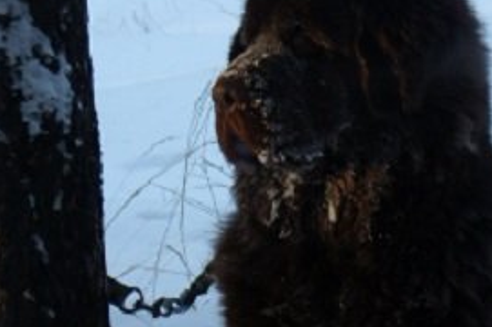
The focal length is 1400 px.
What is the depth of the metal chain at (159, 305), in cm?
430.1
